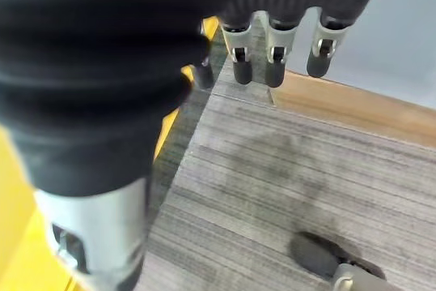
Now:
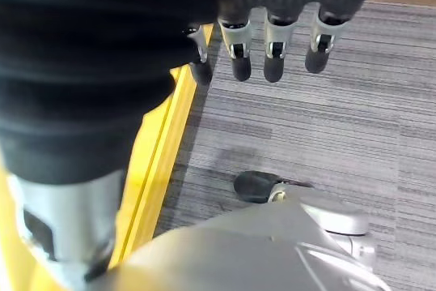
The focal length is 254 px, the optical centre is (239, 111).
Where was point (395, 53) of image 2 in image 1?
[371, 200]
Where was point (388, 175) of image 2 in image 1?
out of view
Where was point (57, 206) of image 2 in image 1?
on the gripper
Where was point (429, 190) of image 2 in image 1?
out of view
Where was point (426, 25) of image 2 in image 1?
[415, 170]
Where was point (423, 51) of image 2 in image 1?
[406, 203]
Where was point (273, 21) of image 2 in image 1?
on the gripper
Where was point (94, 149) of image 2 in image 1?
on the gripper
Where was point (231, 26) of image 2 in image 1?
on the gripper
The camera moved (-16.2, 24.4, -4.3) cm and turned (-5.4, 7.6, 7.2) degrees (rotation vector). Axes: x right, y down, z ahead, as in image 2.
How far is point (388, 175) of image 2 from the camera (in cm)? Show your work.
Match in image 1: out of view, so can't triangulate
Depth ≈ 55.1 cm
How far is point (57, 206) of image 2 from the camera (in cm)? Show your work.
Match in image 1: it moves with the camera, so can't triangulate
Depth ≈ 7.1 cm
